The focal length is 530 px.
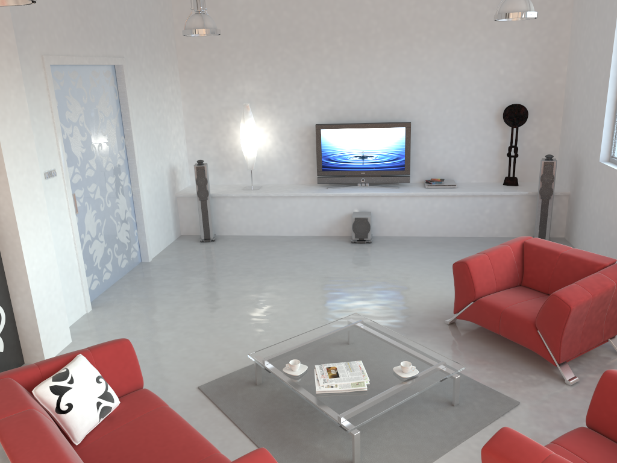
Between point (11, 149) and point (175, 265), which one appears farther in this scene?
point (175, 265)

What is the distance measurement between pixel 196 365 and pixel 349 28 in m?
5.19

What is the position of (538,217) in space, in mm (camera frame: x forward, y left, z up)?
(6984, -3005, 177)

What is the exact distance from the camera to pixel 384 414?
12.3 feet

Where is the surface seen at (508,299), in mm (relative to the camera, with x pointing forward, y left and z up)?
(4555, -1703, -583)

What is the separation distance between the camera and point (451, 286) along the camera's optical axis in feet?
19.3

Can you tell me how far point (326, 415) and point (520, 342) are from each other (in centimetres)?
187

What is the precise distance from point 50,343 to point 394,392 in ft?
9.99

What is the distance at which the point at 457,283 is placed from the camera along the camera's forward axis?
4.77m

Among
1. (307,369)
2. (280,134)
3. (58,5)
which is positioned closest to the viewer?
(307,369)

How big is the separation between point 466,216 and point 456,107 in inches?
61.6

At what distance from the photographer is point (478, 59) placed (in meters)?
7.37

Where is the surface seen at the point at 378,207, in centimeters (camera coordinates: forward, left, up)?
(757, -99, 35)

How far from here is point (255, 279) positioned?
6.28 metres

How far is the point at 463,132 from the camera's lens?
25.2 feet

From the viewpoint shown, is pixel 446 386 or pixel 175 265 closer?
pixel 446 386

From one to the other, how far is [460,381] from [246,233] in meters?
4.54

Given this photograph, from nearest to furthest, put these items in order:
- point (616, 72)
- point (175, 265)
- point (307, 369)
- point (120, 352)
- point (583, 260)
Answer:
point (120, 352) < point (307, 369) < point (583, 260) < point (616, 72) < point (175, 265)

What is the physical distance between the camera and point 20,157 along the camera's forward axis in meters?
4.26

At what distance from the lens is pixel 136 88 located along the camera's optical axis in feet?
21.8

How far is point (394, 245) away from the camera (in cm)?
726

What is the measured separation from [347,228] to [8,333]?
15.0 feet
